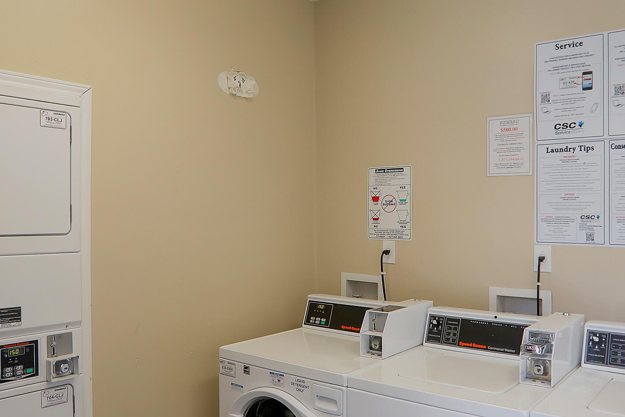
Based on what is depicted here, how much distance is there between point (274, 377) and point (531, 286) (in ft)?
4.18

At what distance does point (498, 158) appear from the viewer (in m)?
2.92

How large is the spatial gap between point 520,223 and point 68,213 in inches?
79.5

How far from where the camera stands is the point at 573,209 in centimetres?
273

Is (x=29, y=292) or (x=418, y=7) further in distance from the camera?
(x=418, y=7)

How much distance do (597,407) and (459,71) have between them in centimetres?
170

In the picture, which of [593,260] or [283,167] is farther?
[283,167]

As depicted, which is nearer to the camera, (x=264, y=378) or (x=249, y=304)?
(x=264, y=378)

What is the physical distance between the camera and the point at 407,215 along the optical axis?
10.5ft

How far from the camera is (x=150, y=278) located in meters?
2.60

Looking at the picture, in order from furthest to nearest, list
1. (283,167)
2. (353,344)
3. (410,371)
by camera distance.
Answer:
(283,167), (353,344), (410,371)

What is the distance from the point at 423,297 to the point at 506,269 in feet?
1.48

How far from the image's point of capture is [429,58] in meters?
3.12

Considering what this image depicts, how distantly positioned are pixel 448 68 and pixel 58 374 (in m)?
2.29

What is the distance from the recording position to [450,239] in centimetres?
308

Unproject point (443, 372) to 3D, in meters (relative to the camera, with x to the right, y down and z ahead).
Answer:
(0.49, 0.62, 2.32)

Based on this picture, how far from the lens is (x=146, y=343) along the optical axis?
259 cm

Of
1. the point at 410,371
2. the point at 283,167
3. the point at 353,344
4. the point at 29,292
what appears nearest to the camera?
the point at 29,292

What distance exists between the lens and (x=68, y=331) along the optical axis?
6.45 feet

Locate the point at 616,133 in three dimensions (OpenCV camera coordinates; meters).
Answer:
(1.29, -0.32, 2.62)

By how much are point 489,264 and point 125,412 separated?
1810mm

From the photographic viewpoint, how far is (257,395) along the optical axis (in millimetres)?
2459

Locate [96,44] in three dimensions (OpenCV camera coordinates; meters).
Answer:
(-0.90, -0.68, 2.37)
